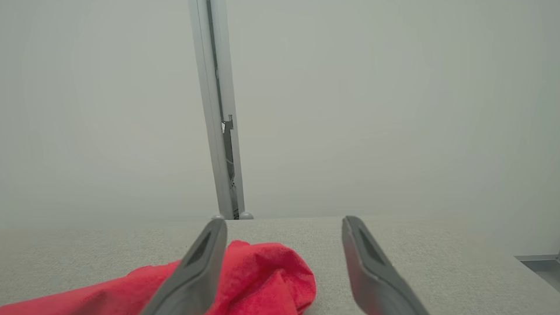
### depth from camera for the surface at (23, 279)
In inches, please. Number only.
12.6

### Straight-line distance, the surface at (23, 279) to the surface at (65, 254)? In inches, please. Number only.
2.2

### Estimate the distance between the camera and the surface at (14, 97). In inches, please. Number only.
26.1

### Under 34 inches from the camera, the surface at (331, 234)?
Yes.

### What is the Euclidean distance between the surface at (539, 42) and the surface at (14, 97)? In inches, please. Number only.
46.8

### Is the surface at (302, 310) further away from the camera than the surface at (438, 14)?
No.

